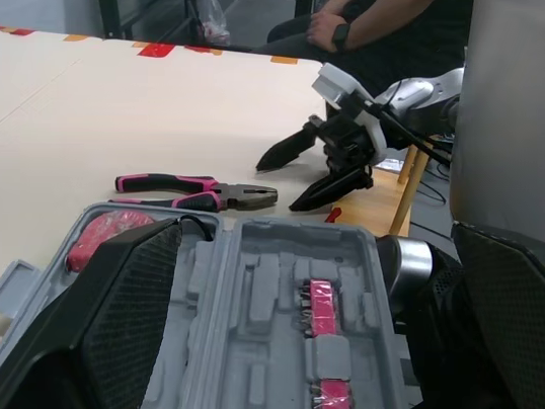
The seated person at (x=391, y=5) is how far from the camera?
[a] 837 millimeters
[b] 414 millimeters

[a]

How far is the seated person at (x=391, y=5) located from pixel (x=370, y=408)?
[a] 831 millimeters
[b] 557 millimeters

[a]

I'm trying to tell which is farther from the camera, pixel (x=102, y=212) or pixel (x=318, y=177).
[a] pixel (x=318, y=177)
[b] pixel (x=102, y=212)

[a]

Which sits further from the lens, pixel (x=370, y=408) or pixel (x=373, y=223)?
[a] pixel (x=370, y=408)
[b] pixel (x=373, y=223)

[b]

